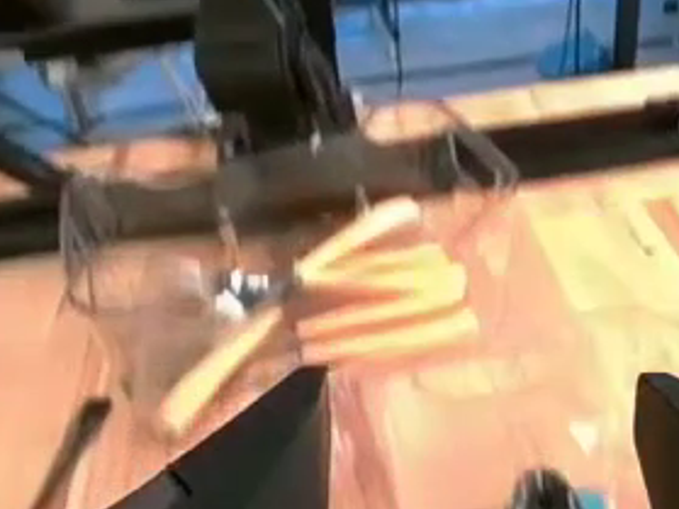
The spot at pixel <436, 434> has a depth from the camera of 43.8 centimetres.
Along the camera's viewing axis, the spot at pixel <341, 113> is 62.4 centimetres out.
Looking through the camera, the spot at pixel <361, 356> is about 49.2 centimetres away.
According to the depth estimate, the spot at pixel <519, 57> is 295.7 centimetres from the camera.
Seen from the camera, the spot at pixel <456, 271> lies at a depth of 53.7 centimetres.
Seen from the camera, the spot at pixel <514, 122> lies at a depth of 70.7 centimetres.
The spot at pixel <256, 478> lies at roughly 7.2 centimetres from the camera.
